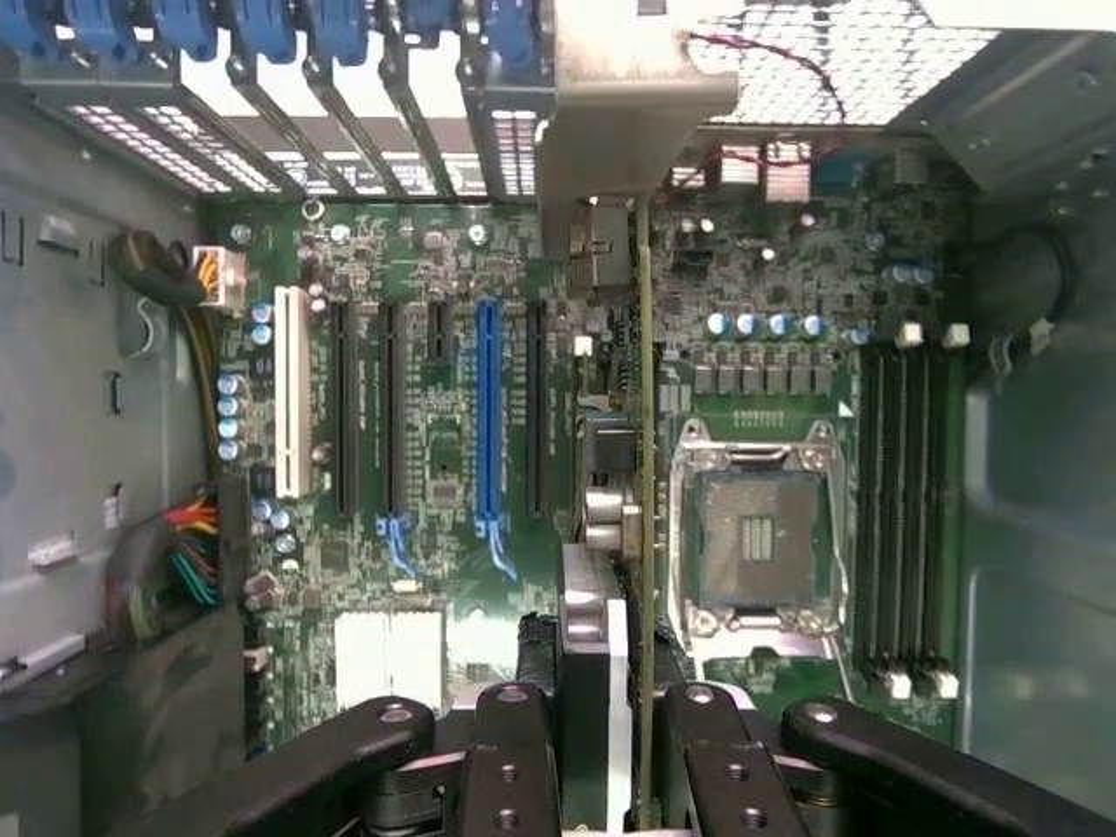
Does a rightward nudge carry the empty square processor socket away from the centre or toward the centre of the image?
Away from the centre
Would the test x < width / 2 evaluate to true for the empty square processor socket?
No
